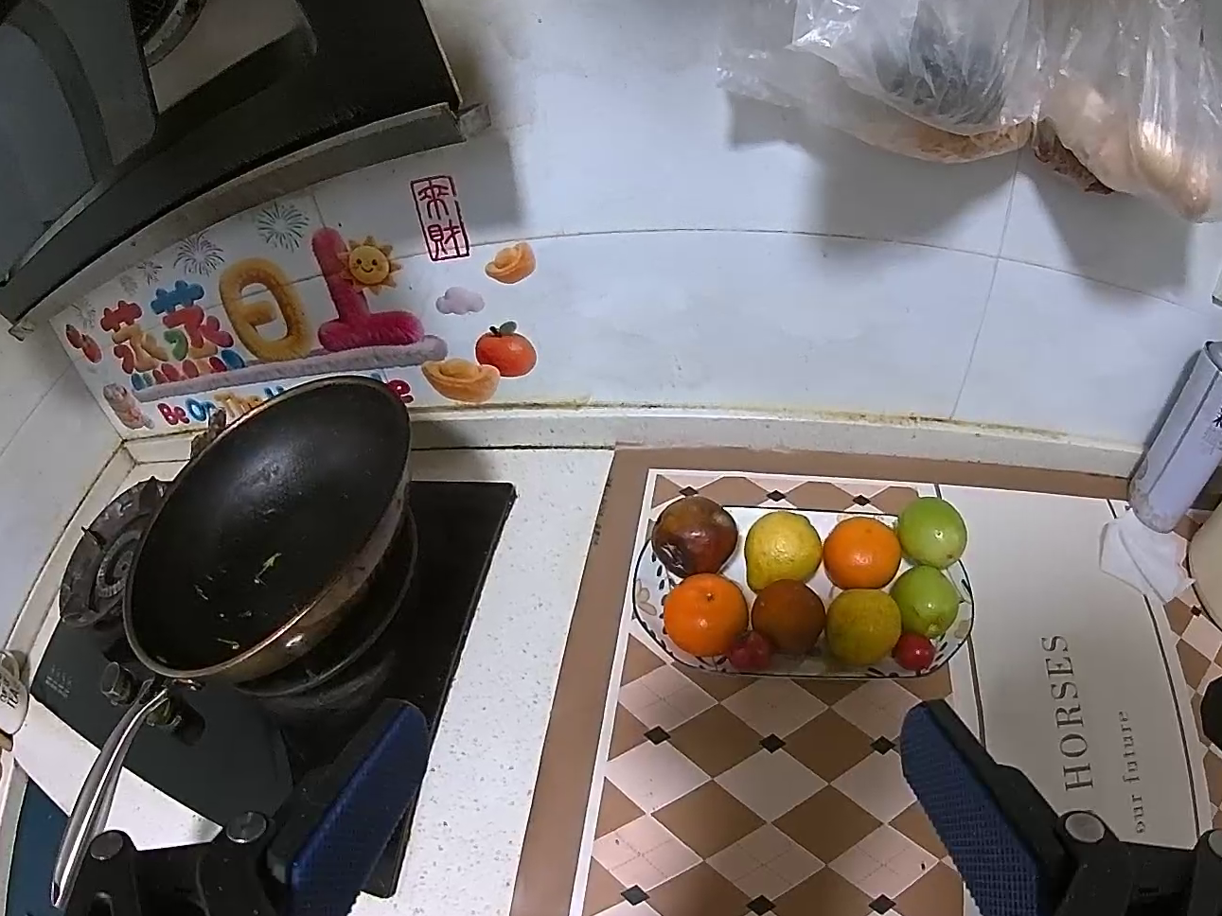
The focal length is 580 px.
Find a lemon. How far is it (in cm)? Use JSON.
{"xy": [780, 542], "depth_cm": 43.0}
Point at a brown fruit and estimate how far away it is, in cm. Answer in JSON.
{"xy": [786, 610], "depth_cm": 40.1}
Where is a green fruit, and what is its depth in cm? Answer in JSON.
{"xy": [928, 602], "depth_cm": 39.5}
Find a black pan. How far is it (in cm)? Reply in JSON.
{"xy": [270, 534], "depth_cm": 47.3}
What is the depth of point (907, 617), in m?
0.401
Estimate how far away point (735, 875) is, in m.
0.337
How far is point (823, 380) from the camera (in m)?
0.523
